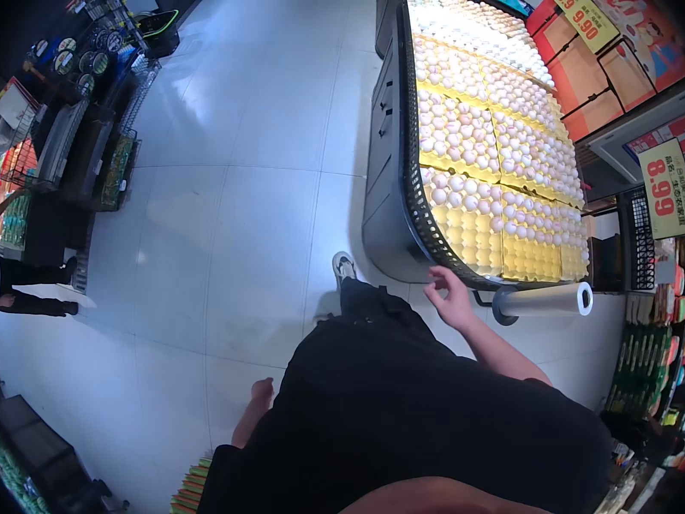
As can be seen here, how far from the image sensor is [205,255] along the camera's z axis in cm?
151.8

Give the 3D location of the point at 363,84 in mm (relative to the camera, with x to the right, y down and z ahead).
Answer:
(156, -1307, 1683)

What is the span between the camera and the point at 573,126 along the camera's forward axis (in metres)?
0.763

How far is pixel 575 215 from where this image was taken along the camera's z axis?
711mm

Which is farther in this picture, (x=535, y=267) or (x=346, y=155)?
(x=346, y=155)

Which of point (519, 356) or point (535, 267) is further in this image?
point (535, 267)

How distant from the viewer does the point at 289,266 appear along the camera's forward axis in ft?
5.101

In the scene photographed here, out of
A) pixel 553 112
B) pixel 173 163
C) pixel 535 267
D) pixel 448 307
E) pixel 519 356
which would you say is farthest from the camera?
pixel 173 163

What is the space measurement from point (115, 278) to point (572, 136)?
2986 millimetres

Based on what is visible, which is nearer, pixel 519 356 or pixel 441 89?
pixel 519 356

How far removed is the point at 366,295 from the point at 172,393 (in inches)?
71.27

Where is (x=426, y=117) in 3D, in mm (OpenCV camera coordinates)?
(246, -408, 669)

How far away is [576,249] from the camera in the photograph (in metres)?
0.725

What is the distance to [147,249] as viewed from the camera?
4.906 ft

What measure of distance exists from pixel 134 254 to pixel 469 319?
2.019 m

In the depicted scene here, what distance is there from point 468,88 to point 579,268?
79.4cm

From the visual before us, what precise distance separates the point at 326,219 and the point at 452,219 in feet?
3.248

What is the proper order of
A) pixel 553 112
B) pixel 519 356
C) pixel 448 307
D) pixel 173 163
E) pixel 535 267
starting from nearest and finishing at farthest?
pixel 519 356
pixel 448 307
pixel 535 267
pixel 553 112
pixel 173 163

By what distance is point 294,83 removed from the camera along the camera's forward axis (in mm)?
1591

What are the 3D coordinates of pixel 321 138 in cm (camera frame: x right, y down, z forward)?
(-13.9, -77.8, 160.2)

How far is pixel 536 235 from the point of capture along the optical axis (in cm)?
69.8

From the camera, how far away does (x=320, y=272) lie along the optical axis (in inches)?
61.02

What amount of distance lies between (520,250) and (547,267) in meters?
0.143
